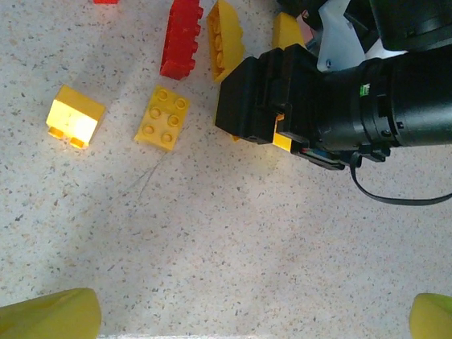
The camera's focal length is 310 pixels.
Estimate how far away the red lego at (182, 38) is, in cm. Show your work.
Actual span ≈ 2.4 cm
Endpoints: (166, 36), (194, 41)
Span in the image = √((194 − 166)² + (41 − 36)²) = 28 px
Depth = focal length × actual span ÷ span in the image = 310 × 2.4 ÷ 28 = 26.6 cm
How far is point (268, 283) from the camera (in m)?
0.331
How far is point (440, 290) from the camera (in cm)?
46.1
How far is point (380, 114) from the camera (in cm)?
18.5
